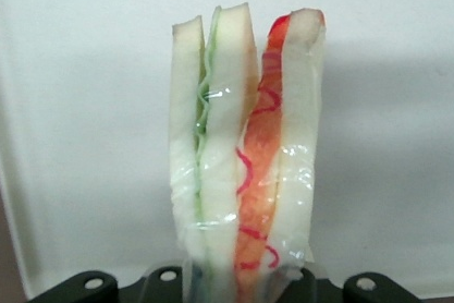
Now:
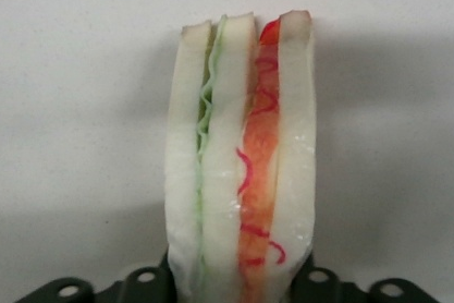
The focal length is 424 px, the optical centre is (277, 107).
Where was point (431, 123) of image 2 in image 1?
[398, 105]
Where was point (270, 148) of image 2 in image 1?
moved
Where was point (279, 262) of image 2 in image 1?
moved
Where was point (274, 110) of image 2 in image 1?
moved
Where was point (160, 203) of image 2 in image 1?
hidden
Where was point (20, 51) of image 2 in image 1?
[117, 50]
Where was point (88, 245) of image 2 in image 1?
[154, 188]
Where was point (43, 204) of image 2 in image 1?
[124, 157]
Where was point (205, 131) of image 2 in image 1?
moved
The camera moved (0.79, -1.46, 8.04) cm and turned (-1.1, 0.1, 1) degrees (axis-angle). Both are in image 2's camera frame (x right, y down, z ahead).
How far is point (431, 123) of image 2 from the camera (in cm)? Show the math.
In image 1: (398, 105)
Lens distortion: small
Without the rotation = (398, 105) rotated by (1.1, -0.1, -1) degrees = (397, 95)
Parallax in x = 397 - 431 = -34 px
Pixels from centre = 397 - 277 = 120 px
Depth = (focal length * move right - pixels from centre * move ahead) / parallax = (424 * 0.79 - 120 * 8.04) / (-34) = (334.96 - 964.8) / (-34) = -629.84 / (-34) = 18.5 cm
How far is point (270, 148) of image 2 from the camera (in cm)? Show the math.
In image 1: it moved, so can't triangulate
Estimated depth ≈ 11.2 cm
